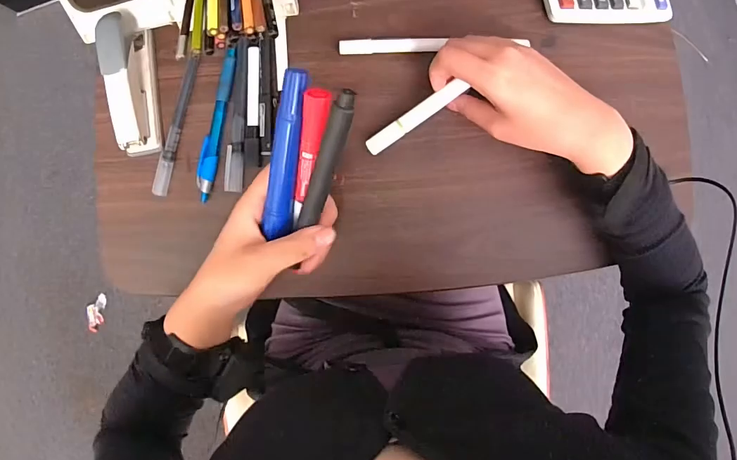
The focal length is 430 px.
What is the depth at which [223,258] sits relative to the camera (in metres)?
0.282

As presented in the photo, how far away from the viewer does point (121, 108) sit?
0.300 meters

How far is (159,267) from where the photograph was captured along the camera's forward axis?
360 millimetres

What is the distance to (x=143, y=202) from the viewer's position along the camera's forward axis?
0.347m

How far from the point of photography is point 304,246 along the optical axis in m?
0.270

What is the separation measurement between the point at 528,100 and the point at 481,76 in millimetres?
36

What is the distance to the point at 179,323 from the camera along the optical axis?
307mm

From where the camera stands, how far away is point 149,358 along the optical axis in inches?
12.19

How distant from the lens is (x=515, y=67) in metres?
0.264

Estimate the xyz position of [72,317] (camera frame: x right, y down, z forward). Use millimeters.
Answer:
(-922, 327, 1139)

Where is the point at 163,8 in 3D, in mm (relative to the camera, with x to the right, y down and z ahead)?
(-176, -194, 313)

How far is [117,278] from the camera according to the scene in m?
0.365

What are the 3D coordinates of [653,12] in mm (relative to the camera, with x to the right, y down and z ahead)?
(297, -188, 318)
